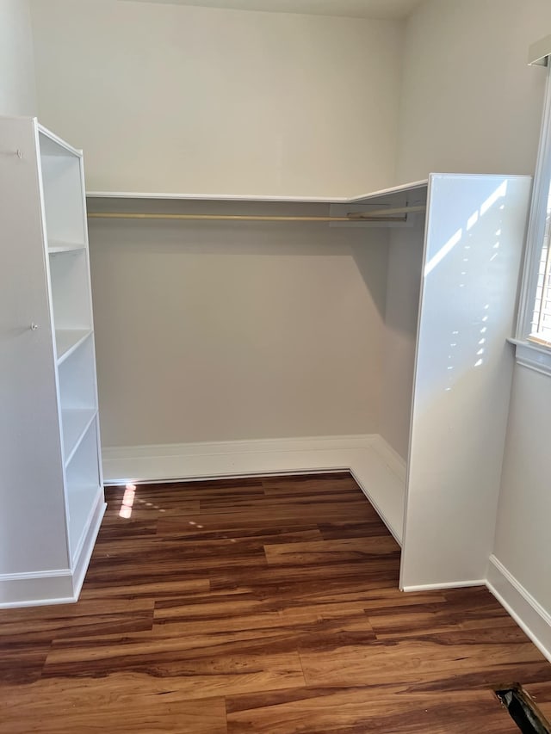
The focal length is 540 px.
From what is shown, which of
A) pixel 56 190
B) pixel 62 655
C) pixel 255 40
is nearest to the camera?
pixel 62 655

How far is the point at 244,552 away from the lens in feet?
8.53

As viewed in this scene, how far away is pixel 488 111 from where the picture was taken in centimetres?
234

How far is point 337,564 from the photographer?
251 centimetres

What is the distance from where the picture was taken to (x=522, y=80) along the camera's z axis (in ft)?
6.88

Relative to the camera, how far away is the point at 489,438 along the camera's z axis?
7.34ft

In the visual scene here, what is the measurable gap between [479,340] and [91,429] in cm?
199

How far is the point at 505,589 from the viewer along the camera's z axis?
2244 mm

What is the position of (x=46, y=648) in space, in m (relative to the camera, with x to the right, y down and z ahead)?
(-0.85, 1.05, 2.00)

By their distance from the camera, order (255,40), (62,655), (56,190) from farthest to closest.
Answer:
(255,40), (56,190), (62,655)

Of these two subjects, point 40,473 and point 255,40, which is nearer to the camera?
point 40,473

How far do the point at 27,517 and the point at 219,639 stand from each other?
90 centimetres

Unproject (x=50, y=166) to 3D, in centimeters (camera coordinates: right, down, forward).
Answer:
(-107, -95, 254)

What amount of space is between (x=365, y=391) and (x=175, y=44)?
2419mm

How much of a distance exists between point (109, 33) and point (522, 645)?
11.7 feet

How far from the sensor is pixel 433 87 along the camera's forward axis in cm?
286

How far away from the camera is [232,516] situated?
9.55ft

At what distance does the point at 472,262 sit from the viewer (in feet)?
6.73

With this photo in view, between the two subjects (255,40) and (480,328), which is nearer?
(480,328)

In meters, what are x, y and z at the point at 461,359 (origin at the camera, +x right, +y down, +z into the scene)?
(0.74, -0.03, 2.14)

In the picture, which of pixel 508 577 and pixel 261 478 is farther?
pixel 261 478

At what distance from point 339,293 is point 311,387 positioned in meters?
0.66

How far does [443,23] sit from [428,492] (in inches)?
91.5
